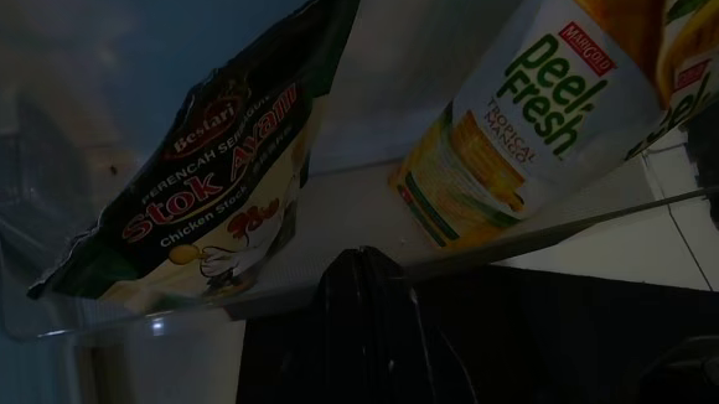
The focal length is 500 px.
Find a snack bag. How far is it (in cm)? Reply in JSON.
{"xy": [601, 63], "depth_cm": 15.7}
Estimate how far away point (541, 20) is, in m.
0.17
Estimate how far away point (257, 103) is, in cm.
18.0
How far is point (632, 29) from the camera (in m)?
0.15
